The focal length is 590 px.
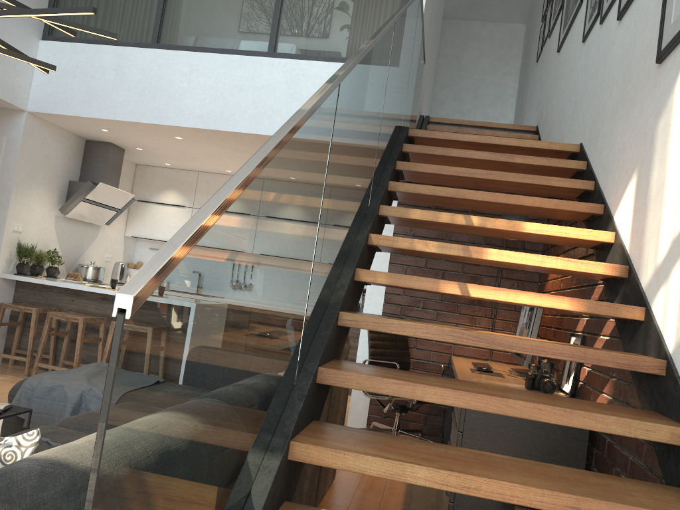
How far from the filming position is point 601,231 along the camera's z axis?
2704mm

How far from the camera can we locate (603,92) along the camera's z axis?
3336 mm

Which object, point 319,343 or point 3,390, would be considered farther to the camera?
point 3,390

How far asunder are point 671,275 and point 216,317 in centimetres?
164

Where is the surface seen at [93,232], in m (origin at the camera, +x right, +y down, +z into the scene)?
(-2.89, -0.27, 6.91)

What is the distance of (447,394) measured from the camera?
5.81ft

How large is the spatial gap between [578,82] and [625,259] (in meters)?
2.11

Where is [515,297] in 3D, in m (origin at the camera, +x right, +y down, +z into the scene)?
(0.67, 0.16, 2.25)

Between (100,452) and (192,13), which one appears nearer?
(100,452)

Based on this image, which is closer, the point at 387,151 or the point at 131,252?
the point at 387,151

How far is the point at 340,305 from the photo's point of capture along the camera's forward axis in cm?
213

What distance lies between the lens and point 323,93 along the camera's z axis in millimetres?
1602

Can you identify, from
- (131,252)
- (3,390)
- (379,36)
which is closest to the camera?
(379,36)

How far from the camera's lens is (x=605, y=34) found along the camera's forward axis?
3.48 meters

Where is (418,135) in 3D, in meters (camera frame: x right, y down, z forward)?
(0.52, -0.79, 3.90)

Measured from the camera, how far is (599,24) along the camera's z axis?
3607 millimetres

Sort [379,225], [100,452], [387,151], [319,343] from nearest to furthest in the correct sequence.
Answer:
1. [100,452]
2. [319,343]
3. [379,225]
4. [387,151]

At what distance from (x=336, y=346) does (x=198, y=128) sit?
3.71m

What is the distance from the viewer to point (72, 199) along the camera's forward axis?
6.16 m

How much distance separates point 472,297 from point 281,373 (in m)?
1.08

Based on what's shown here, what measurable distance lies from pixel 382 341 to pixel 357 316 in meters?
2.48

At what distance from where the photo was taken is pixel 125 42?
217 inches

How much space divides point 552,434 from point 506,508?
1.23ft
